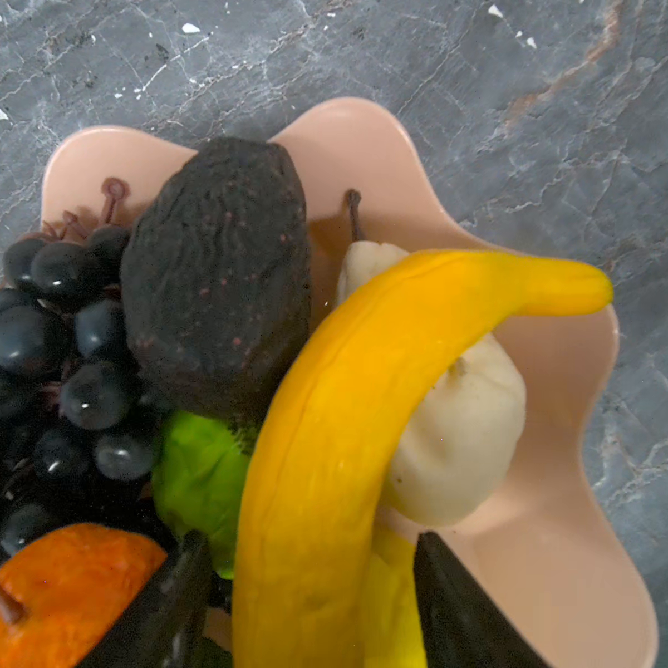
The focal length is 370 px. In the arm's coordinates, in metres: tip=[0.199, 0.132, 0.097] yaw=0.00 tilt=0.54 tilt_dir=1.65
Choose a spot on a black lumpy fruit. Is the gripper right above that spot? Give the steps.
Black lumpy fruit: pixel (216, 260)
Where the gripper would land: (310, 547)
Gap right in the image ≈ -0.021 m
Gap up in the image ≈ 0.065 m
Image right, in the arm's axes = (cos(yaw), sin(yaw)) = (cos(0.00), sin(0.00)) = (1.000, 0.000)
Image up, in the arm's axes = (-sin(yaw), cos(yaw)) = (0.000, 1.000)
Move = gap right * image right + gap up * image up = -0.021 * (1.000, 0.000) + 0.065 * (0.000, 1.000) = (-0.021, 0.065) m
Target = tip + move = (0.199, 0.132) + (-0.021, 0.065) = (0.178, 0.197) m
Length of the move = sqrt((-0.021)^2 + 0.065^2) = 0.068 m
Lined up (within 0.02 m)? 0.068 >= 0.02, so no
